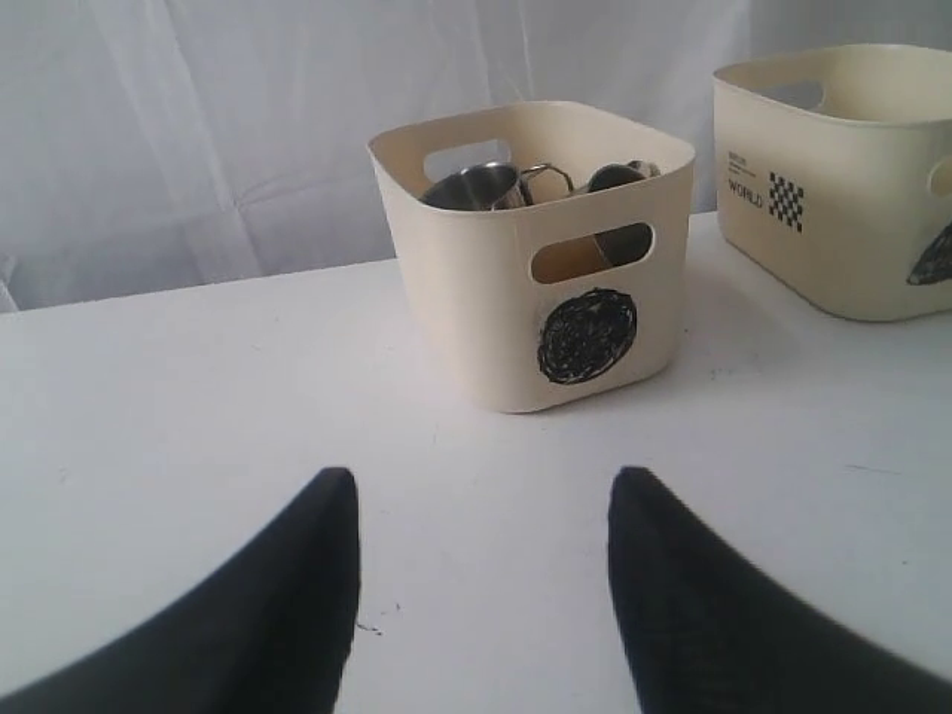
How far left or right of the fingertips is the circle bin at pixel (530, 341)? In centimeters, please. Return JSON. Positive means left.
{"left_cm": -3.2}
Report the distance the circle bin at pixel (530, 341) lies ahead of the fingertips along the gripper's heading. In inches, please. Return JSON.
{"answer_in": 12.0}
